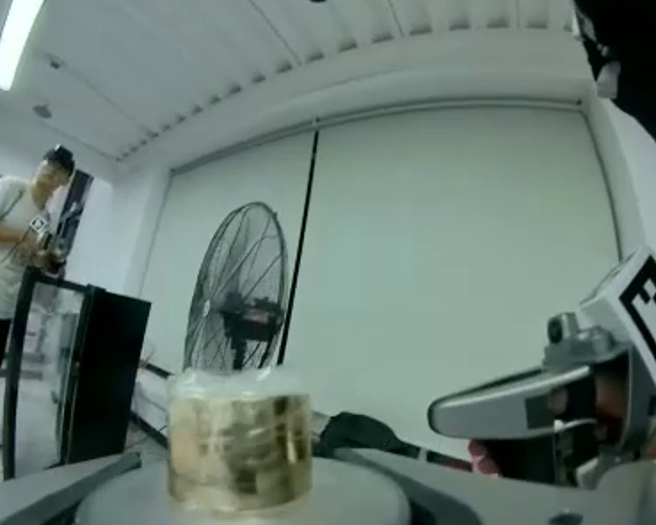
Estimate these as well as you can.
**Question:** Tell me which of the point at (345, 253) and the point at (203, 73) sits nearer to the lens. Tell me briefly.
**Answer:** the point at (345, 253)

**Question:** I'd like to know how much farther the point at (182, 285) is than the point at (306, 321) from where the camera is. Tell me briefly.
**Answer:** 0.56 m.

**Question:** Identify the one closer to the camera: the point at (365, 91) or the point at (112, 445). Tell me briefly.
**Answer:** The point at (112, 445) is closer to the camera.

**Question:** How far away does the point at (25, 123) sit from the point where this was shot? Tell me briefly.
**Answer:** About 1.92 m from the camera.

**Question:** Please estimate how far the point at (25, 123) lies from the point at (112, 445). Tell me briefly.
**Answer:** They're about 4.03 m apart.

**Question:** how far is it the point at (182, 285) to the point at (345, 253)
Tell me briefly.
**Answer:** That's roughly 1.52 m.

